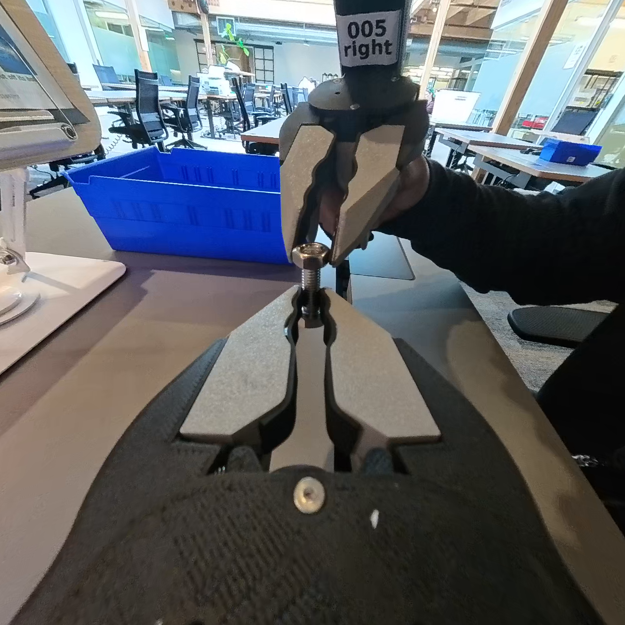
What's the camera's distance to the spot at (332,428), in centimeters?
7.6 centimeters.
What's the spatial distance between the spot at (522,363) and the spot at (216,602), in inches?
65.6 inches.
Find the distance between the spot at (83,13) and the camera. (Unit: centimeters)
455.0 centimeters.
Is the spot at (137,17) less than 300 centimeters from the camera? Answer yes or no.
No.
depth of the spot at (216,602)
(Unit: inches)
1.5 inches.
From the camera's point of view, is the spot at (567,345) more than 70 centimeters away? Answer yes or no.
No.
